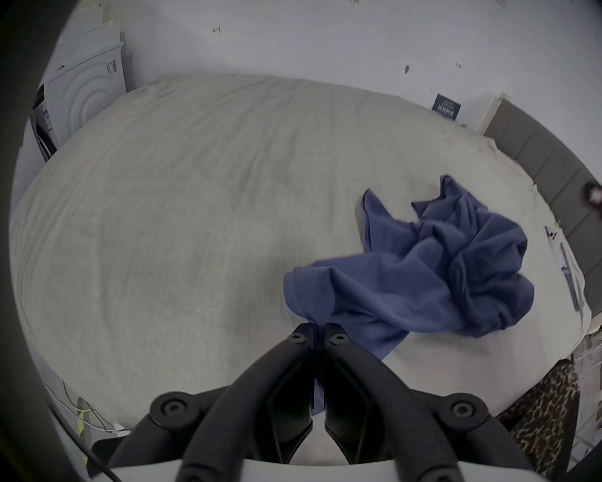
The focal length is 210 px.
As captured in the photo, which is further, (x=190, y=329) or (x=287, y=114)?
(x=287, y=114)

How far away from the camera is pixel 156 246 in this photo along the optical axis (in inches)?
8.08

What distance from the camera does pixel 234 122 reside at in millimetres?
376

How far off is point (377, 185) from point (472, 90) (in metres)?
1.165

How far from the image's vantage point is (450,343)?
0.175m

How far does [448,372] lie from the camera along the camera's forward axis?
15.6 centimetres

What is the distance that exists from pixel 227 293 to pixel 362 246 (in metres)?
0.160

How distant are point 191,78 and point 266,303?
1089 mm

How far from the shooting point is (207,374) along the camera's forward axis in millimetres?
143

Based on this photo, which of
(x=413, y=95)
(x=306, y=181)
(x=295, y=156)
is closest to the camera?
(x=306, y=181)

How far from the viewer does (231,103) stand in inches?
17.80

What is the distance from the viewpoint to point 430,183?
1.106 feet

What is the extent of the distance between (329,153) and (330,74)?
799mm

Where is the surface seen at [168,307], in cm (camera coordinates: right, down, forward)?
(-13.2, 6.6, 17.1)

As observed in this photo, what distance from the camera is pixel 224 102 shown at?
1.485 ft

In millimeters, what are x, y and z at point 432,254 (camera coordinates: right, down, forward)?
(154, 17, 207)

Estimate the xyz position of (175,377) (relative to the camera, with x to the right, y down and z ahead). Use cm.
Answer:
(-11.6, 12.2, 13.6)

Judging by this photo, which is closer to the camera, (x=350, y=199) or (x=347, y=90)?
(x=350, y=199)

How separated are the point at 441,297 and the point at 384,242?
96 millimetres

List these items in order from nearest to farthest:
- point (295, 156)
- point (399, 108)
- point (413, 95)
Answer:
point (295, 156), point (399, 108), point (413, 95)

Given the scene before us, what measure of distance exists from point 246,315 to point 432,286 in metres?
0.197

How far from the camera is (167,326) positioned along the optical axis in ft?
0.528
